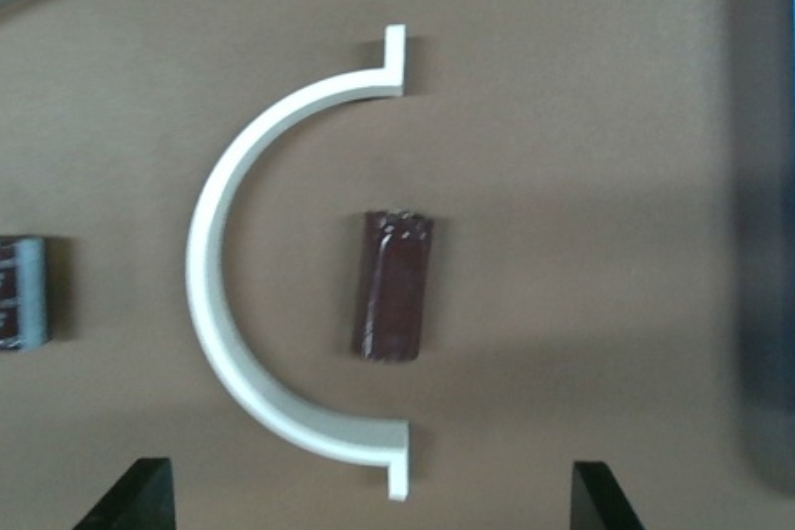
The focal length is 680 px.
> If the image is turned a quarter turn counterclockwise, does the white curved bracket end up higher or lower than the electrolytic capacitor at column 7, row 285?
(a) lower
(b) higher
b
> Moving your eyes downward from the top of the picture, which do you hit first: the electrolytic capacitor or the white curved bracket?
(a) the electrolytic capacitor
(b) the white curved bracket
a
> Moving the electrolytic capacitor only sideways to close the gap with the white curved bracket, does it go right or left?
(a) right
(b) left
a
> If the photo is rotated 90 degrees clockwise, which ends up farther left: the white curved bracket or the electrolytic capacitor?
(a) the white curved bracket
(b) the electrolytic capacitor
a
